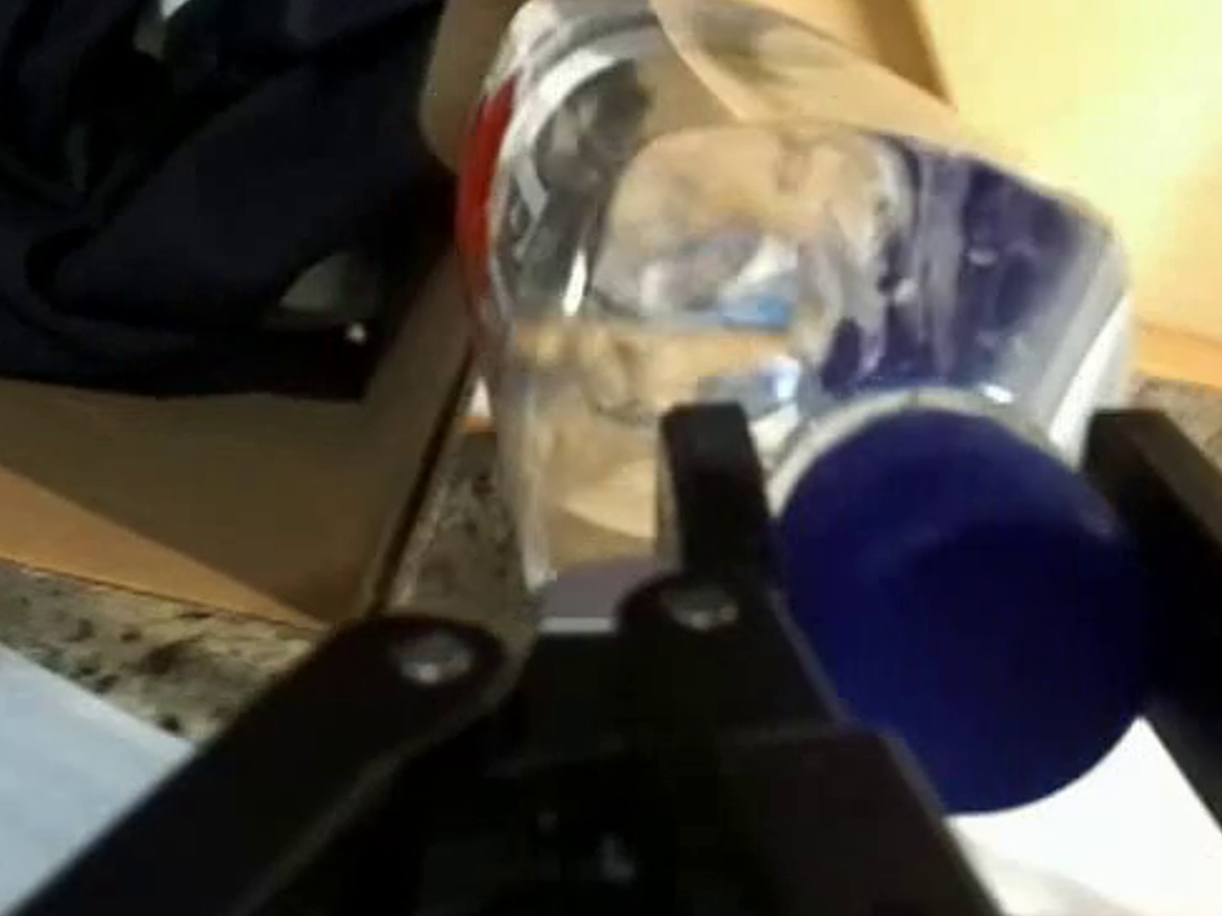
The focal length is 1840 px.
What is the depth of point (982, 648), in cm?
15.1
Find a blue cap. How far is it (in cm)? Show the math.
Pixel: (949, 540)
Edge pixels: (865, 428), (1082, 775)
Apparent span = sqrt((1082 - 865)**2 + (775 - 428)**2) = 409 px
True span ~ 3.4 cm
Depth = focal length * true span / apparent span = 1840 * 3.4 / 409 = 15.3 cm
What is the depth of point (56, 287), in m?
0.501
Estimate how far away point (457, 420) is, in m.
0.412
